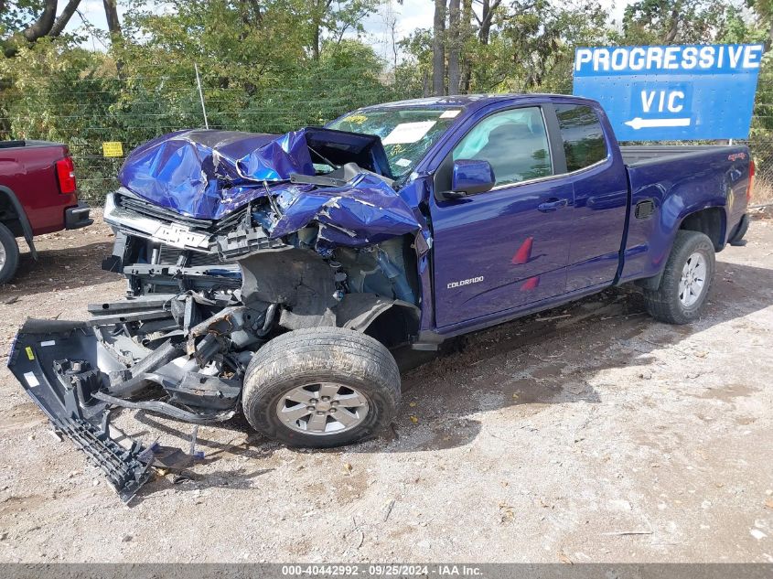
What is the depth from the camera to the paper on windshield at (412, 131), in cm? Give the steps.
Edge pixels: (381, 143), (435, 121)
True span parallel to the image plane ≈ 39.7 cm
Span in the image = √((435 - 381)² + (143 - 121)²) = 58 px
Focal length ≈ 610 px
Depth = focal length · true span / span in the image = 610 · 39.7 / 58 = 417.5 cm
